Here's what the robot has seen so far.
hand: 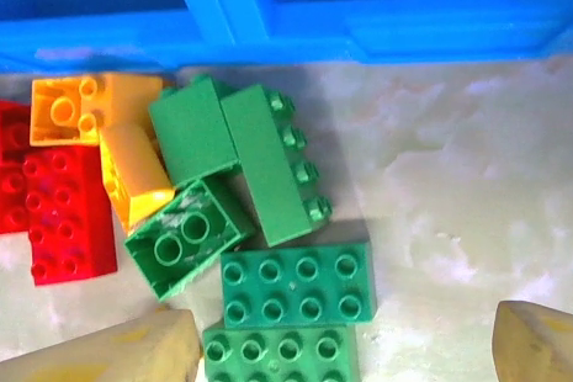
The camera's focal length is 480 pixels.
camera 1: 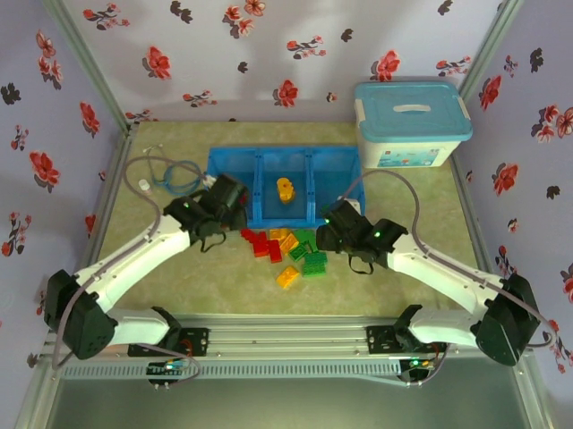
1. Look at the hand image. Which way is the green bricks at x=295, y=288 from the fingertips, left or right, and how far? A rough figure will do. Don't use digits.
Two centimetres to the left
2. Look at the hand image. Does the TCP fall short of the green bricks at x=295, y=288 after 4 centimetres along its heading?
Yes
